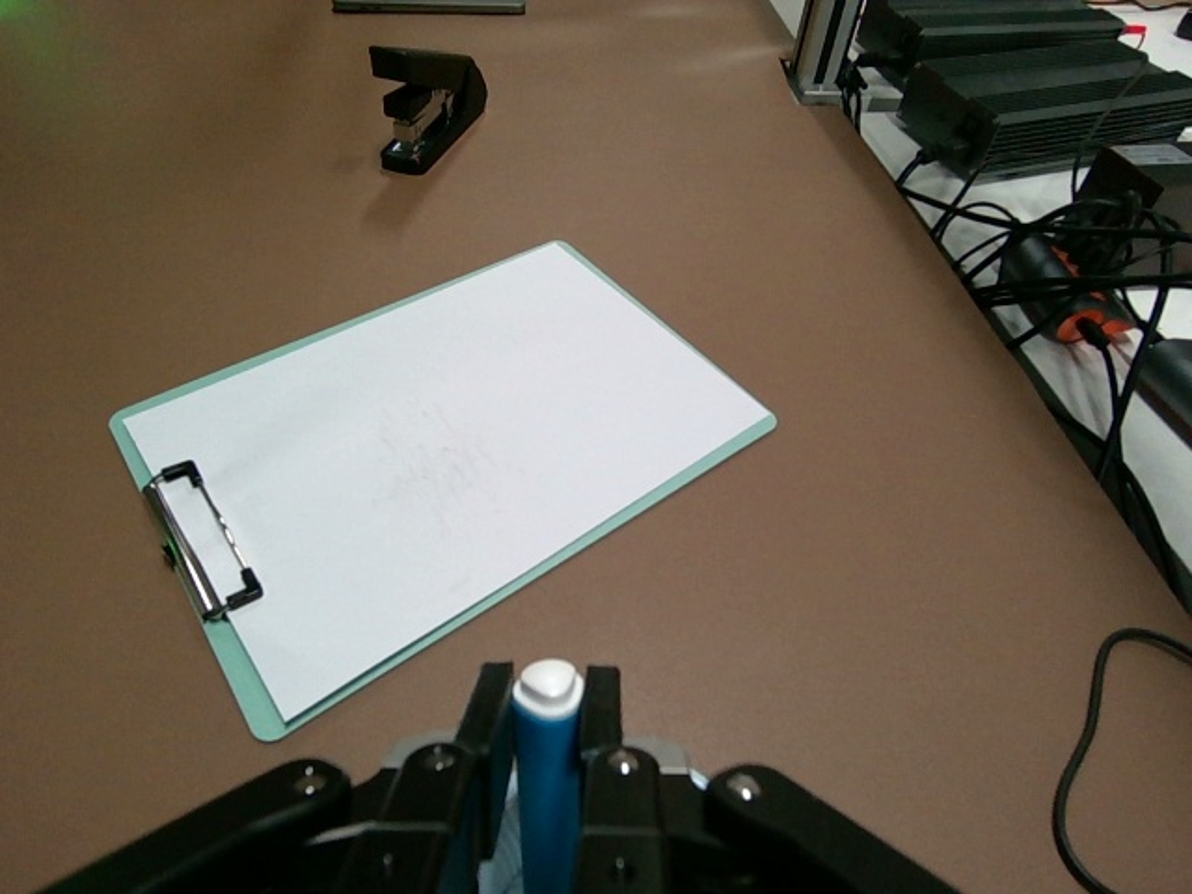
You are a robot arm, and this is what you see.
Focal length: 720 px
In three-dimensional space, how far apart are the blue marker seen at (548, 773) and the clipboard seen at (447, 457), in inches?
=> I get 10.4 inches.
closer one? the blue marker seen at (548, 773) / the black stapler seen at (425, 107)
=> The blue marker is closer to the camera.
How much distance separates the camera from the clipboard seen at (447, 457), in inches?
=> 15.3 inches, roughly.
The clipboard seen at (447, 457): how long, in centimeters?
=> Probably 31.1 centimeters.
